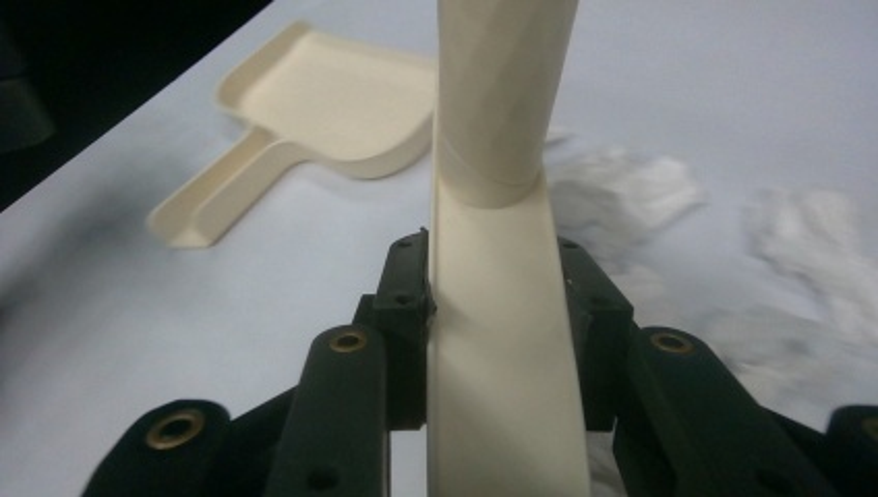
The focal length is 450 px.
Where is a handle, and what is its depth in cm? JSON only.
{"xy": [193, 218], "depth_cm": 23.7}
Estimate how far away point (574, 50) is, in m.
0.255
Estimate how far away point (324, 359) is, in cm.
6.8
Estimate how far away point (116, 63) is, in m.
0.398
